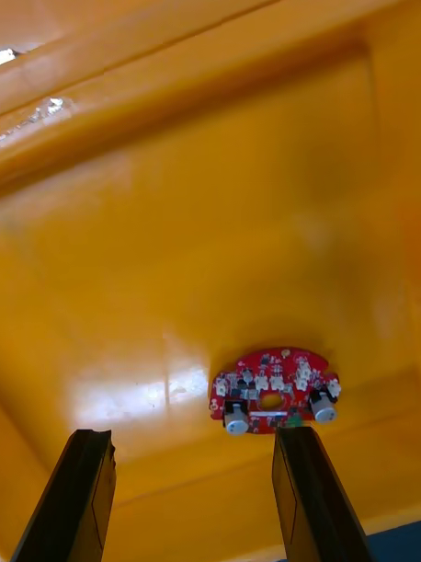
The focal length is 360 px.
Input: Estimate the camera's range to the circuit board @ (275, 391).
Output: That's 26.0 cm.
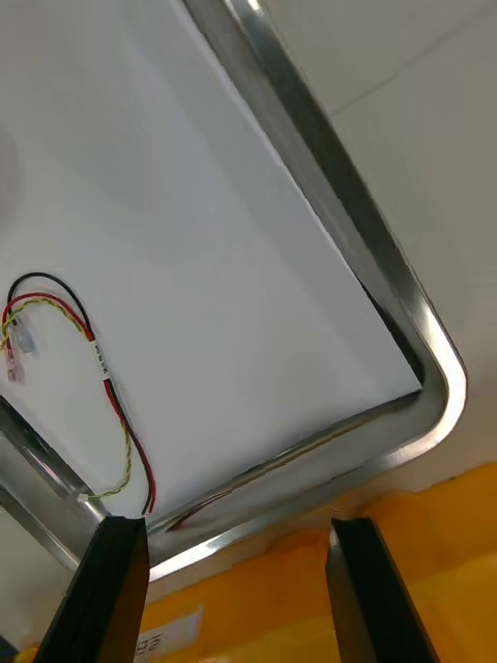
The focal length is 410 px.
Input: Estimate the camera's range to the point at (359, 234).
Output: That's 17.2 cm.
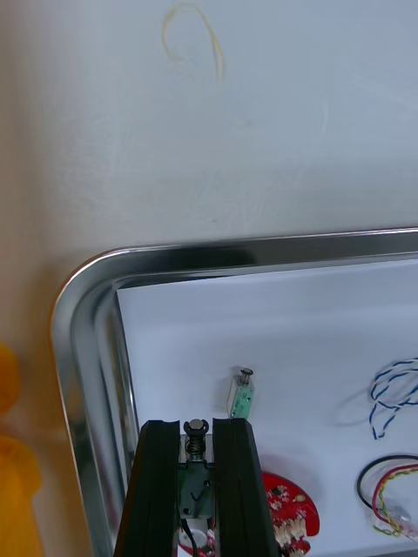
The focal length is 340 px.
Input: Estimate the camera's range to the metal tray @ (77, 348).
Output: That's 15.0 cm.
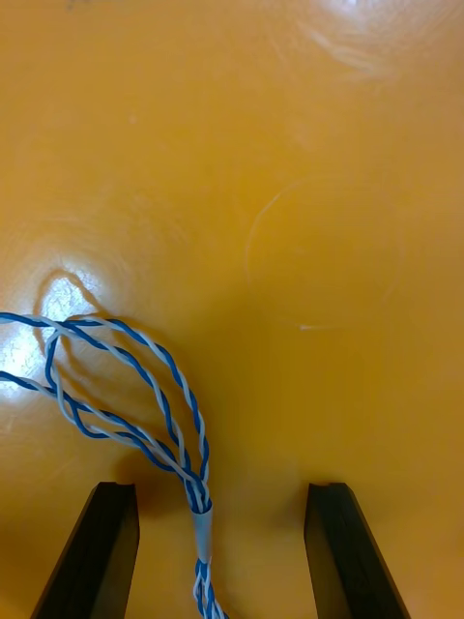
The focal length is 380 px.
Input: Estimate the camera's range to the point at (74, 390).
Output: That's 9.5 cm.
